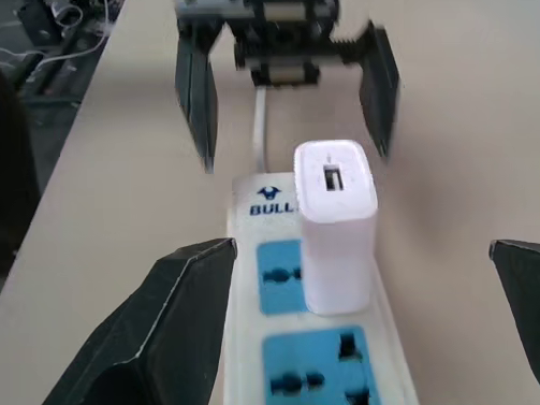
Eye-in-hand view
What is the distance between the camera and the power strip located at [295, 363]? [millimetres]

148 mm or so.

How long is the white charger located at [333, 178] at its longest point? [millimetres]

Around 65 mm long.

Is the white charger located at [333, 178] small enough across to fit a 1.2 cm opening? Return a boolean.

False

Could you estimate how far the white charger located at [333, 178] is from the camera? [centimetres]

That's 14.6 cm.

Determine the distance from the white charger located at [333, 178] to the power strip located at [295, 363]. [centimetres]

Around 6.5 cm, point to point.

